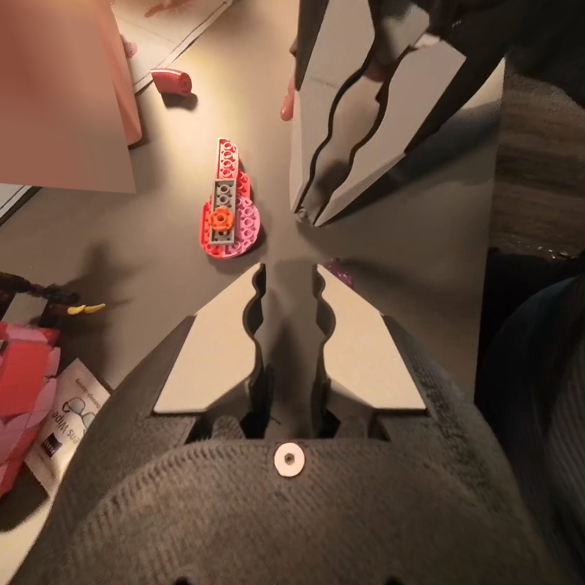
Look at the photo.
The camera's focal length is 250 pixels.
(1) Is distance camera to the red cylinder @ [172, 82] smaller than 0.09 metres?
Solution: No
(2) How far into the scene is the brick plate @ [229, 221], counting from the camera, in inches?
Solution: About 6.2 inches
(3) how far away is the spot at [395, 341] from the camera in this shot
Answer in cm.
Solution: About 8.4 centimetres
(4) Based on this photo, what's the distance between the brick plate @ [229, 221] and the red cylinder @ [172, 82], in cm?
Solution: About 13.4 centimetres
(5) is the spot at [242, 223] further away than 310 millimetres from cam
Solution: No
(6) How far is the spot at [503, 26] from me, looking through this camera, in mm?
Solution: About 103 millimetres
